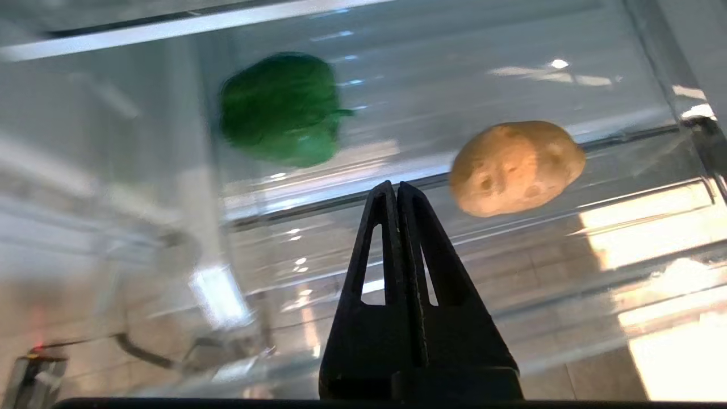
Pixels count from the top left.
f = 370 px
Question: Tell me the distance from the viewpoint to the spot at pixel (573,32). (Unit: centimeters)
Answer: 33.5 centimeters.

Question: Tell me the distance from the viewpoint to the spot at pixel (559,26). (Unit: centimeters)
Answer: 33.5 centimeters.

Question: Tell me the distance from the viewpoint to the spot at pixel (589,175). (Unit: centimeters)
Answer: 36.4 centimeters.

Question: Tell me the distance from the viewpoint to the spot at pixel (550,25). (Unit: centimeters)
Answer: 33.4 centimeters.

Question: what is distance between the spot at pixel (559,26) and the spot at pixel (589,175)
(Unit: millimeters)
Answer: 146 millimeters.

